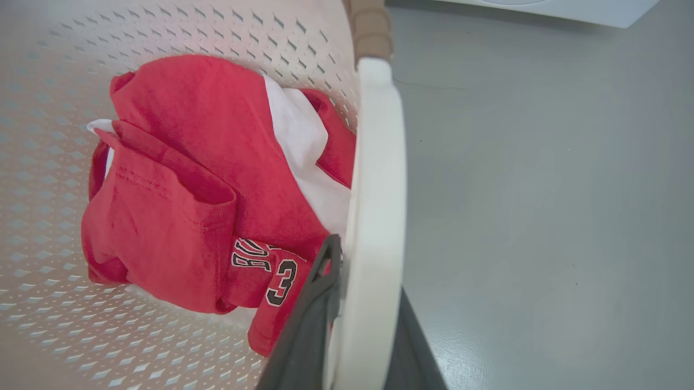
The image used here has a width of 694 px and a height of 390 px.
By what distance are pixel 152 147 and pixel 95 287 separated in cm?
13.5

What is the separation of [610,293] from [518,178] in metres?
0.110

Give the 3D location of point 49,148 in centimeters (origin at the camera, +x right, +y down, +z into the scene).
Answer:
(-22.2, -3.5, 18.9)

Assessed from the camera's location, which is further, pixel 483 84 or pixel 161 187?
pixel 483 84

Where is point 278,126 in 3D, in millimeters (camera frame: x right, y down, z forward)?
(-38, -39, 152)

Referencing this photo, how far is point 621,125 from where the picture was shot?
0.664ft

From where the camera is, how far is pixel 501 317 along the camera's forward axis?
0.687 feet

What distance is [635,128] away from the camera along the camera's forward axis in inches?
7.88

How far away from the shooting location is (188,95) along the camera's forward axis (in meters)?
0.162

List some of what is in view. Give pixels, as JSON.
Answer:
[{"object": "white washer", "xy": [542, 7]}]

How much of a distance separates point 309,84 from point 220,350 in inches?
7.61

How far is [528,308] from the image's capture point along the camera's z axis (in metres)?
0.206

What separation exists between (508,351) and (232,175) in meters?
0.243

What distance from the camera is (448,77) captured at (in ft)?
0.760

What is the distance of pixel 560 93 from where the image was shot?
214 millimetres

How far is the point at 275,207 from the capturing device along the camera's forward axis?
159 millimetres
